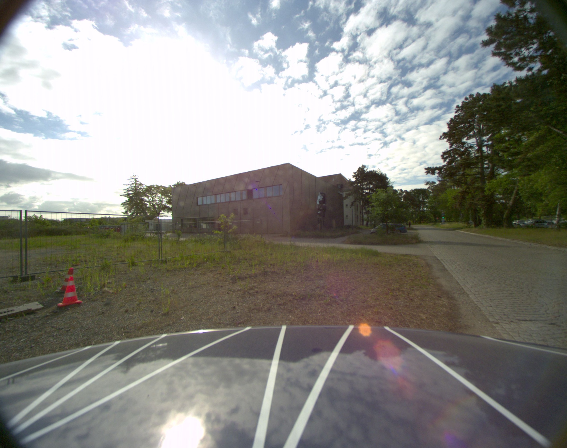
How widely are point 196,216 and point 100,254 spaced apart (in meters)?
27.9

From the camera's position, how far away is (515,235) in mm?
16619

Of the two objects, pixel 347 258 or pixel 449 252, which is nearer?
pixel 347 258

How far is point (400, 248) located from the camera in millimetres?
12272

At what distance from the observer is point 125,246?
16.5 meters

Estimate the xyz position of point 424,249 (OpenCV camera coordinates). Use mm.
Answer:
(8338, 1375, 11847)

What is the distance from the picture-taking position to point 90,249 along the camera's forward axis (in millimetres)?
14656

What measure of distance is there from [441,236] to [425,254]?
13.3m

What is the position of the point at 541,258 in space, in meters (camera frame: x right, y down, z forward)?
(10.36, 1.31, 8.03)

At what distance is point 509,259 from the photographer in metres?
8.12

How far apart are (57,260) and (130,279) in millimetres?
7744

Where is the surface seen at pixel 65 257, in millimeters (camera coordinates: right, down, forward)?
(-12352, 1751, 11204)

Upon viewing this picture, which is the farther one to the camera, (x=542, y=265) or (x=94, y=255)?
(x=94, y=255)

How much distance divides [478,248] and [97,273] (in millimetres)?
18285

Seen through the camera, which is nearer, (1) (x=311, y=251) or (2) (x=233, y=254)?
(2) (x=233, y=254)

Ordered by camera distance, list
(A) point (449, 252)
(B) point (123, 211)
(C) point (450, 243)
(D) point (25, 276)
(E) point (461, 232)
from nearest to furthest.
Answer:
(D) point (25, 276) → (A) point (449, 252) → (C) point (450, 243) → (E) point (461, 232) → (B) point (123, 211)

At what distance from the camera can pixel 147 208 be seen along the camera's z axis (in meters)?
74.9

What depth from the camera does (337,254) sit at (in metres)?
10.1

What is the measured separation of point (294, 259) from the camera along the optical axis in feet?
30.2

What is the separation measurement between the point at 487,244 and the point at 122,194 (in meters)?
99.7

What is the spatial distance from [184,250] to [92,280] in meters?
7.43

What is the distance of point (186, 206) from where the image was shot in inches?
1620

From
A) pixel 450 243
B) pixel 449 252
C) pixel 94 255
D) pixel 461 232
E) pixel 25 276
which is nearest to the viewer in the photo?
pixel 25 276
